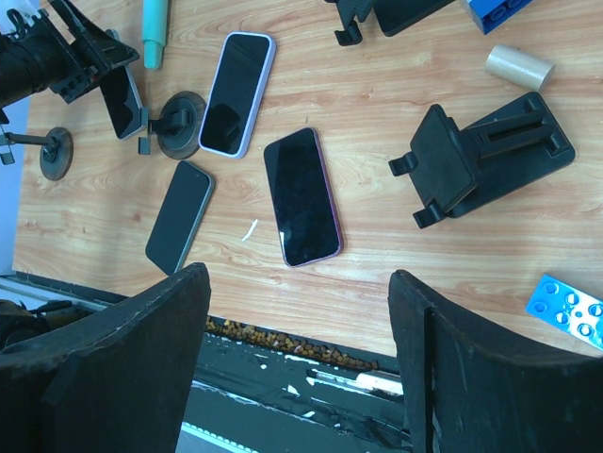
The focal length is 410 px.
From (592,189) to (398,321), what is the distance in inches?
11.14

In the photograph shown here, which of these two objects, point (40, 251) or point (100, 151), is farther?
point (40, 251)

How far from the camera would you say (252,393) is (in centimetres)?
47.1

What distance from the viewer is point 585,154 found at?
31.9 cm

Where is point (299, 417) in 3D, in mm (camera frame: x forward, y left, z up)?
(436, 2, -206)

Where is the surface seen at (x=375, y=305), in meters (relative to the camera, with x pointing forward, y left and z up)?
(0.403, -0.074, -0.079)

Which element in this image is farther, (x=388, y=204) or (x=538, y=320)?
(x=388, y=204)

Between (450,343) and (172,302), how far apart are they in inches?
2.91

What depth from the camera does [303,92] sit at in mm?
461

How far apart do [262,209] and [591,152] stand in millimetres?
328

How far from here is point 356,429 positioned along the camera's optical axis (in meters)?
0.403

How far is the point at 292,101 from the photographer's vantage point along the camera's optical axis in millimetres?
468

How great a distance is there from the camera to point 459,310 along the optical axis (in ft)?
0.321

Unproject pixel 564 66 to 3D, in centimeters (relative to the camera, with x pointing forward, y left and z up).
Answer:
(33.0, -22.2, 13.5)

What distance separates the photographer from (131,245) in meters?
0.599

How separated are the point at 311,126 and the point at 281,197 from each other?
0.086 m

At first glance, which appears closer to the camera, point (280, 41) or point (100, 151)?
point (280, 41)

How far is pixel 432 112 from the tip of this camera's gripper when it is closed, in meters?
0.199

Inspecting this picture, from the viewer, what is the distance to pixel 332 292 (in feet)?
1.405

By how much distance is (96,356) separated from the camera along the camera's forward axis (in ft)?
0.247

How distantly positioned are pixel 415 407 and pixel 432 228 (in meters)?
0.291

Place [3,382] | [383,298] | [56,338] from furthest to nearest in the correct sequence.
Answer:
[383,298], [56,338], [3,382]

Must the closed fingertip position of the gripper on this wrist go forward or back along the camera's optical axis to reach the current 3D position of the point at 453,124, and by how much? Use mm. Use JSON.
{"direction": "forward", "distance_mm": 138}

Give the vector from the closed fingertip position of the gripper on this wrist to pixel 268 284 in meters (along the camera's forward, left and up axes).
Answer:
(0.320, 0.036, -0.050)

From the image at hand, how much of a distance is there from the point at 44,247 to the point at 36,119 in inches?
9.62

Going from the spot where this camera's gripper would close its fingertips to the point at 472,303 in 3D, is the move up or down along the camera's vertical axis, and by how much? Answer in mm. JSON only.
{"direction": "down", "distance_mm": 52}

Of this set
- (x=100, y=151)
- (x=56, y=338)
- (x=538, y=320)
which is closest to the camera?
(x=56, y=338)
